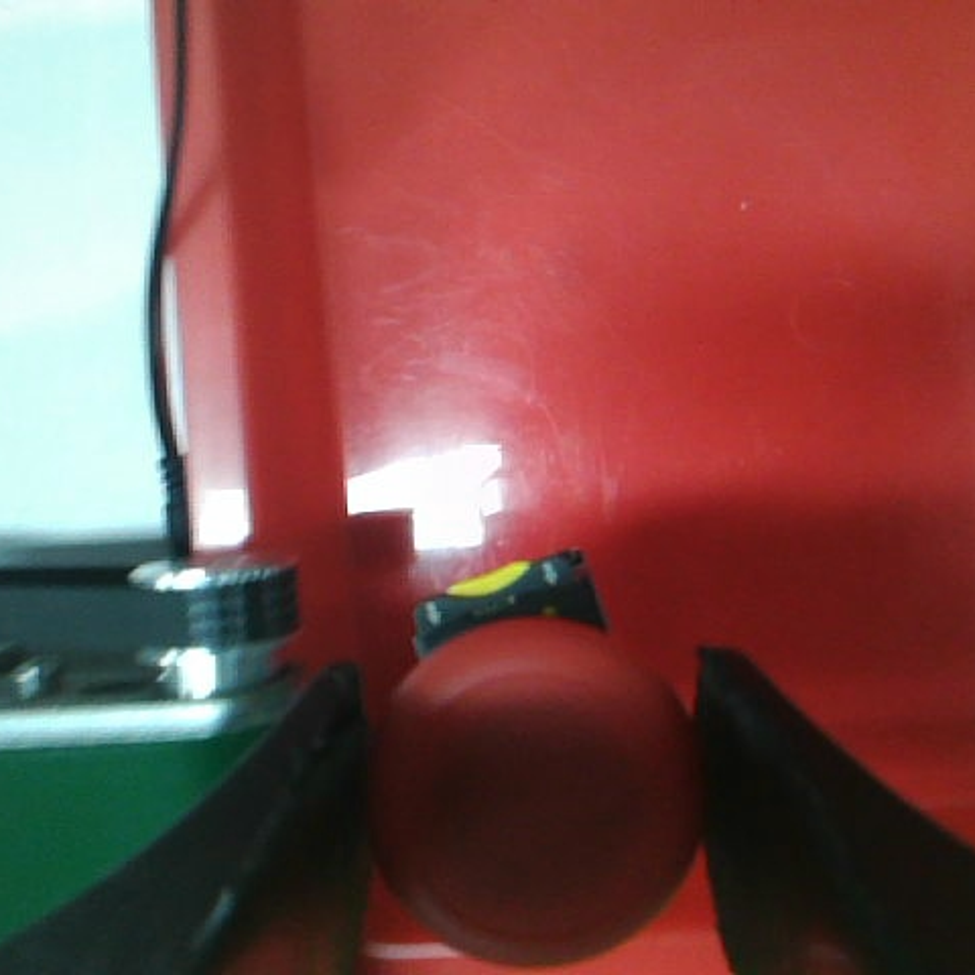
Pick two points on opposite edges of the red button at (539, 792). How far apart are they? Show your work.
Physical span ~ 3.4 cm
Edges: (372, 792), (701, 792)
Span in pixels = 701 - 372 = 329 px
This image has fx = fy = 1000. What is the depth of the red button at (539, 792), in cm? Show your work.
Depth = focal length * physical span / span in pixels = 1000 * 3.4 / 329 = 10.3 cm
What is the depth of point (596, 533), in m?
0.229
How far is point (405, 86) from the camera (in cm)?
23.1
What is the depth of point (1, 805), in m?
0.166
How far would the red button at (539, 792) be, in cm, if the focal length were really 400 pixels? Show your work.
Depth = focal length * physical span / span in pixels = 400 * 3.4 / 329 = 4.1 cm
